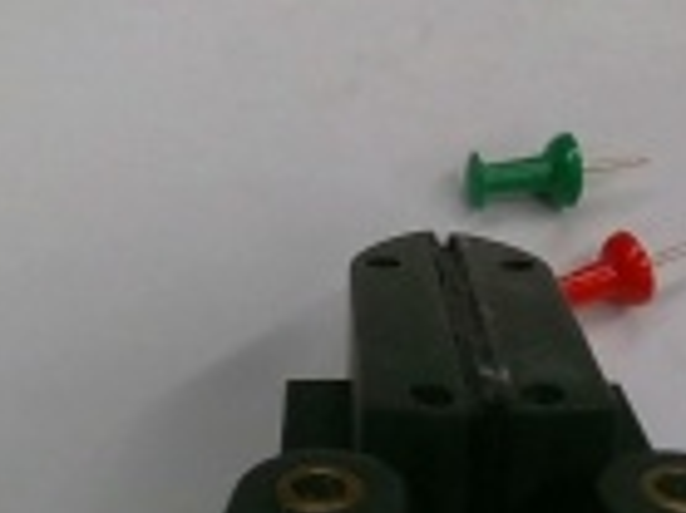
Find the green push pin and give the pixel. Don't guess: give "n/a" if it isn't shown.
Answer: (530, 175)
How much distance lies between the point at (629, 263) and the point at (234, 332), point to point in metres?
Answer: It's about 0.046 metres.
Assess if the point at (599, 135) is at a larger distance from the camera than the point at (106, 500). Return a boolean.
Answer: True
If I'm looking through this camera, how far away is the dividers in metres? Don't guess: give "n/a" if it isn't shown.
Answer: n/a
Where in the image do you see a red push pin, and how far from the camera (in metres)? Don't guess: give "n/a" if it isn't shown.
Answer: (609, 273), 0.124 metres
